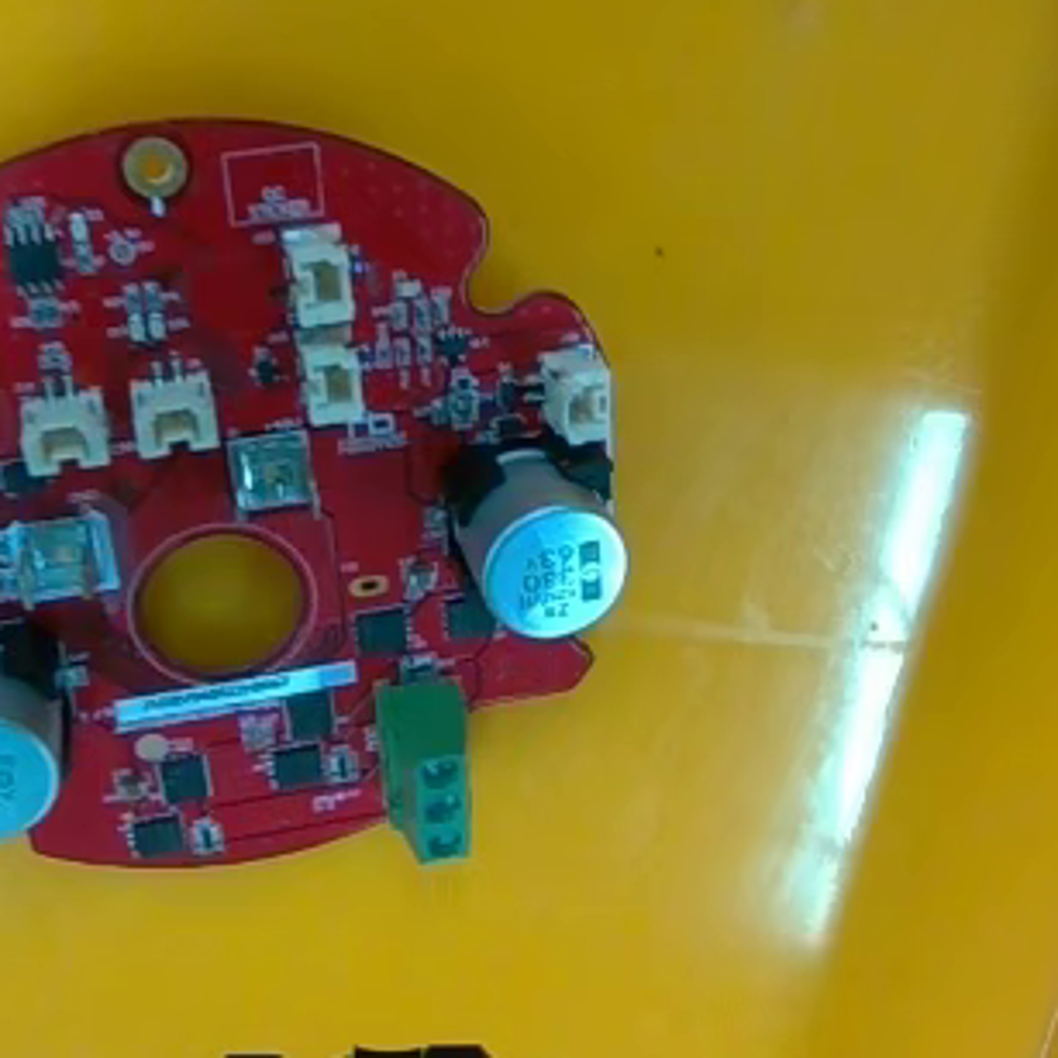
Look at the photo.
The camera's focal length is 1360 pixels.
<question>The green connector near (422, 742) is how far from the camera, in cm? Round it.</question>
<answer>I'd estimate 16 cm.</answer>
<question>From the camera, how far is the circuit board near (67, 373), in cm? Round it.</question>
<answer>The circuit board near (67, 373) sits about 14 cm away.</answer>
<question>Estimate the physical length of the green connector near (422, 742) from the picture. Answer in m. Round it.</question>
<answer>close to 0.02 m</answer>
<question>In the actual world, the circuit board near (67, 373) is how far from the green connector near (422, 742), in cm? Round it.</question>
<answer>My estimate is 6 cm.</answer>
